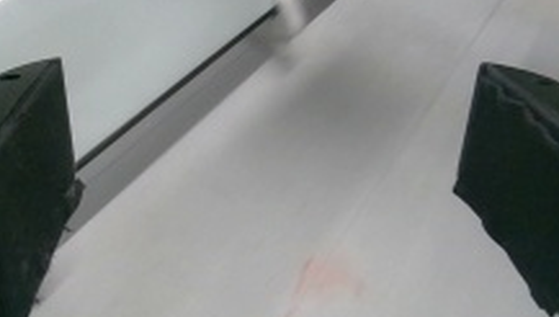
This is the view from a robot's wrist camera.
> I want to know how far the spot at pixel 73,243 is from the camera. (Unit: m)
0.198
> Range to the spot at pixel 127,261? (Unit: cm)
20.1
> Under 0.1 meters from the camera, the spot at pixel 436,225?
no
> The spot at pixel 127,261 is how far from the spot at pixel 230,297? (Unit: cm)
4.0
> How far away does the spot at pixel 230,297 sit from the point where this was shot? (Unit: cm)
20.5
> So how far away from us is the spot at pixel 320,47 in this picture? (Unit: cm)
30.8
